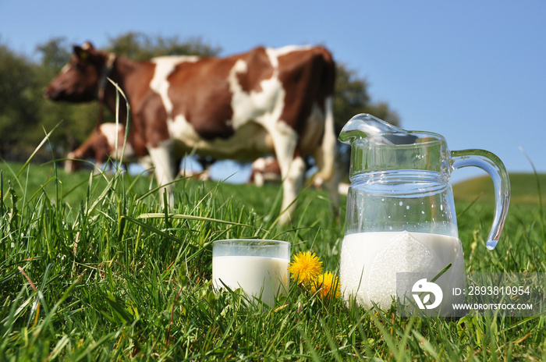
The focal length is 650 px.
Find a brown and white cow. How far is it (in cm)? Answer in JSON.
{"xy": [220, 106], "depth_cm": 464.8}
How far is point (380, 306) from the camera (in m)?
2.013
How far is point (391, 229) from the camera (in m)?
2.048
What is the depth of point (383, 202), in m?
2.070
